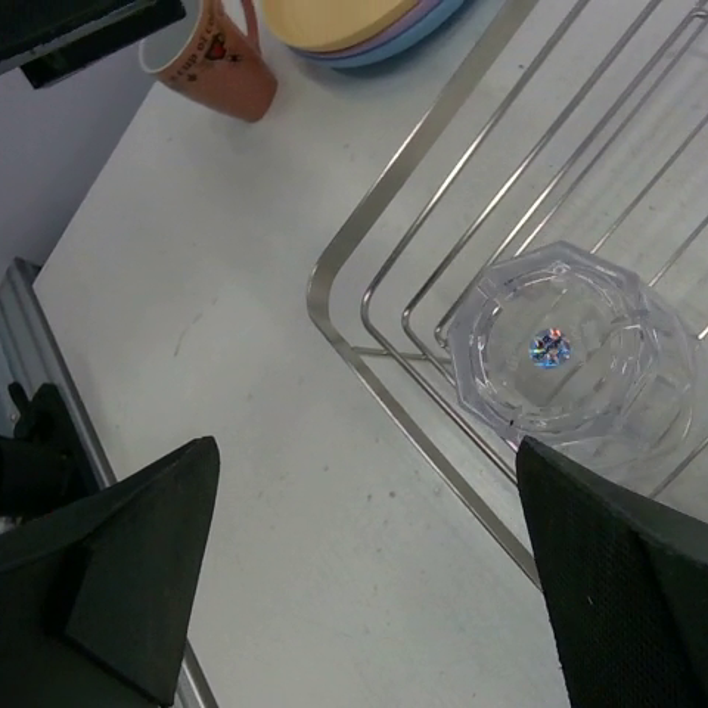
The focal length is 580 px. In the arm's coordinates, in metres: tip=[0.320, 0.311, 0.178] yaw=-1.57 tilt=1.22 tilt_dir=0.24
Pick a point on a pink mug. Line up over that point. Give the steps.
Pink mug: at (221, 67)
Where the gripper would land: (554, 476)
Offset right in the picture ≈ -0.192 m
Offset up in the picture ≈ 0.292 m
Picture right, in the arm's axes = (cos(yaw), sin(yaw)) = (cos(-1.57), sin(-1.57)) = (0.001, -1.000)
Picture up, in the arm's axes = (-sin(yaw), cos(yaw)) = (1.000, 0.001)
Move = offset right × picture right + offset up × picture up = -0.192 × (0.001, -1.000) + 0.292 × (1.000, 0.001) = (0.292, 0.192) m
Goal = tip + move = (0.320, 0.311) + (0.292, 0.192) = (0.612, 0.503) m
Length of the move = √(0.292² + 0.192²) = 0.349 m
Lined up before the move (within 0.02 m)? 0.349 ≥ 0.02, so no
